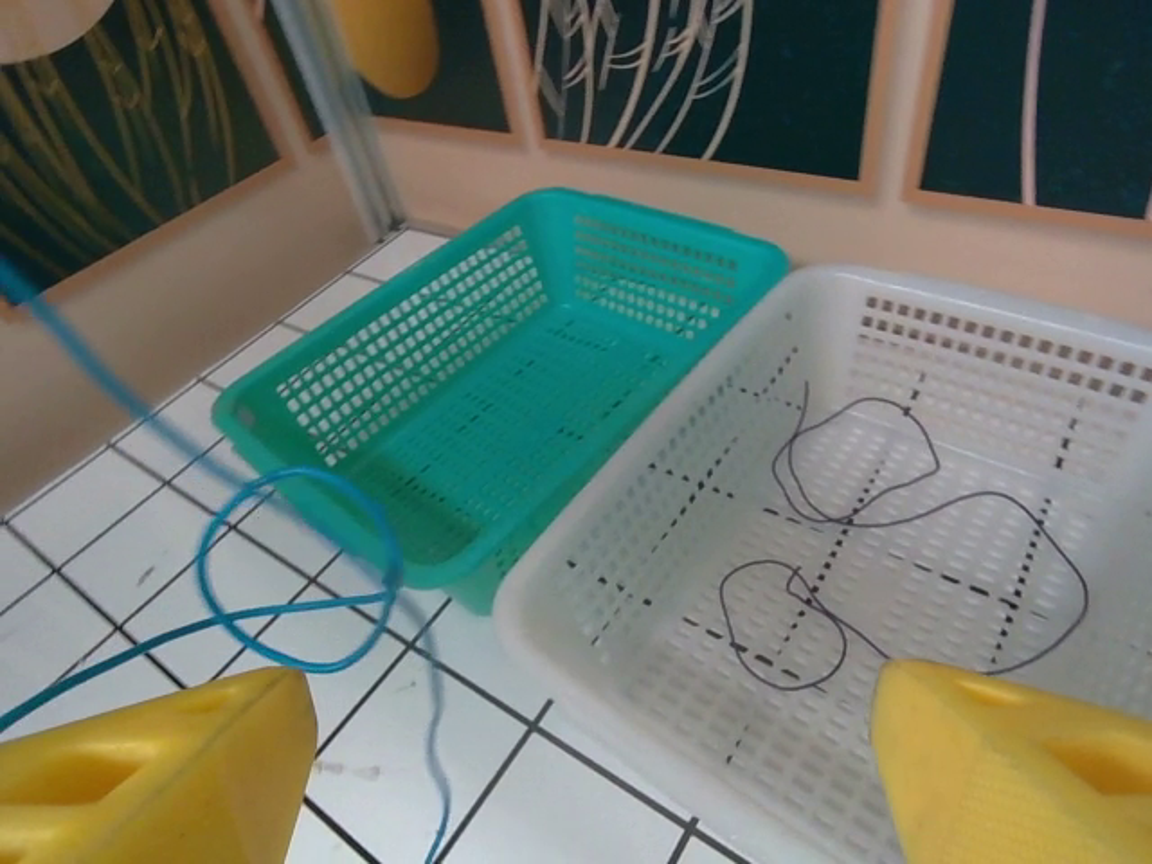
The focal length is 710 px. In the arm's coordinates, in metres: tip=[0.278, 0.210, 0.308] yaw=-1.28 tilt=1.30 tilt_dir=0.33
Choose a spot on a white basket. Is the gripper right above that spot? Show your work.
White basket: pixel (1026, 391)
Where the gripper would land: below the image
Offset right in the image ≈ 0.245 m
Offset up in the image ≈ 0.297 m
Image right, in the arm's axes = (cos(yaw), sin(yaw)) = (cos(-1.28), sin(-1.28)) = (0.287, -0.958)
Image up, in the arm's axes = (-sin(yaw), cos(yaw)) = (0.958, 0.287)
Move = offset right × image right + offset up × image up = 0.245 × (0.287, -0.958) + 0.297 × (0.958, 0.287) = (0.355, -0.149) m
Goal = tip + move = (0.278, 0.210) + (0.355, -0.149) = (0.633, 0.061) m
Distance to move = √(0.355² + (-0.149)²) = 0.385 m
Lined up (within 0.02 m)? 0.385 ≥ 0.02, so no
